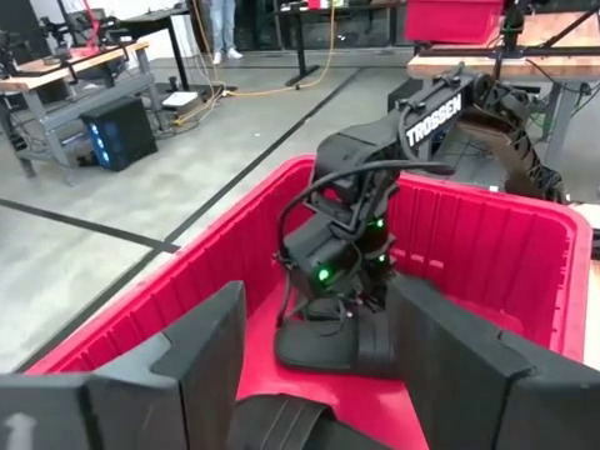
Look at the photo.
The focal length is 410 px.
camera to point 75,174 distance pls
I'd say 3.47 metres.
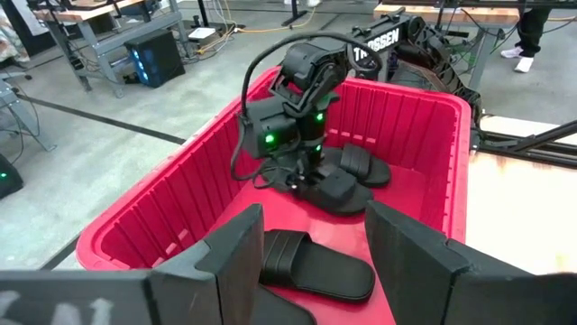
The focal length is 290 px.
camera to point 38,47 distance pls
I'd say 4.35 metres.
